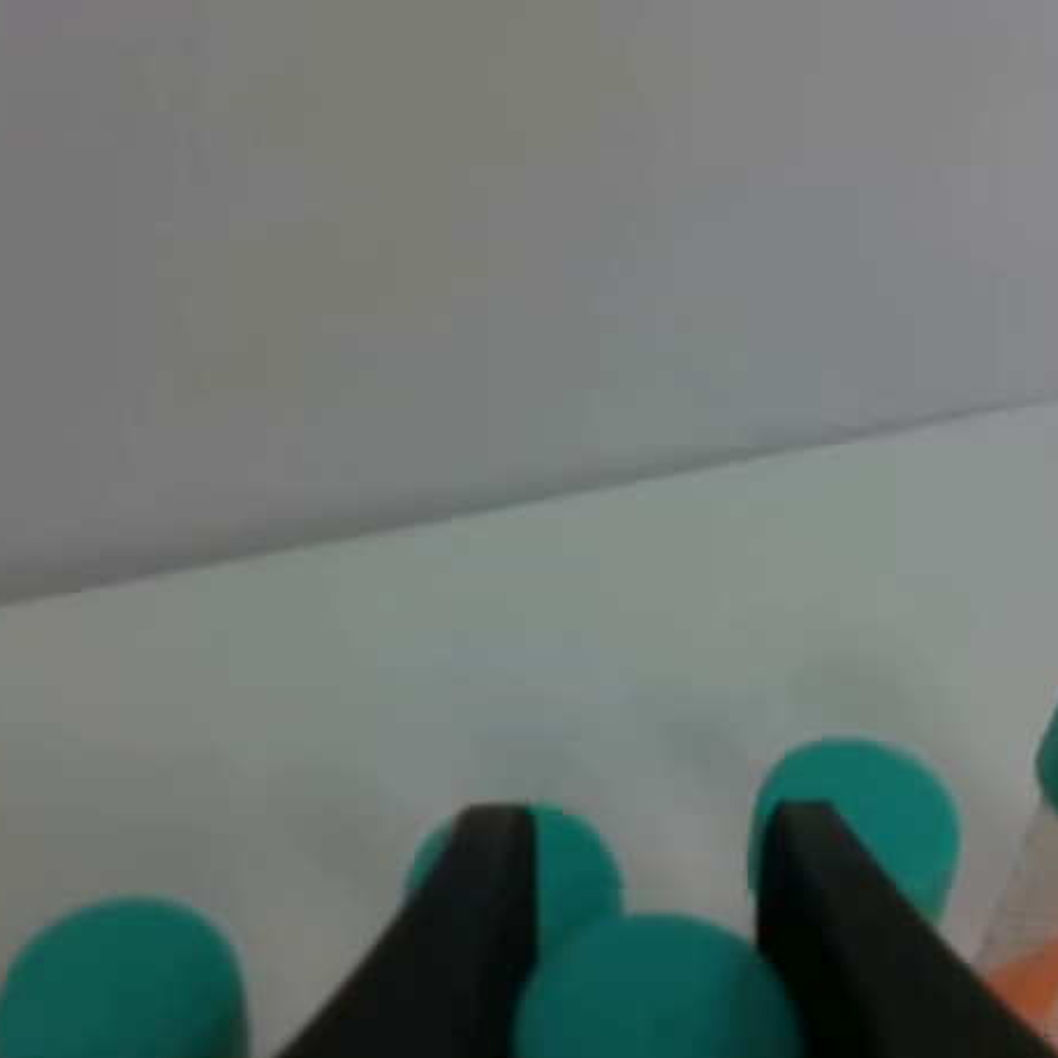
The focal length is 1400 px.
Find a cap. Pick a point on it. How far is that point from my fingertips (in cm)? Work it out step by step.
Where the fingertips would meet: pixel (651, 907), depth ≈ 12.4 cm
Cap: pixel (658, 1012), depth ≈ 10.4 cm
Forward = object depth − fingertip depth = 10.4 − 12.4 = -2.0 cm
Right of the fingertips ≈ 0.0 cm
Down from the fingertips ≈ 0.3 cm
Total distance = √(forward² + right² + down²) = √((-2.0)² + 0.0² + 0.3²) = 2.0 cm
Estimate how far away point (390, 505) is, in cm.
39.1
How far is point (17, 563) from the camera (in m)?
0.352
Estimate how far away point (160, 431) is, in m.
0.346
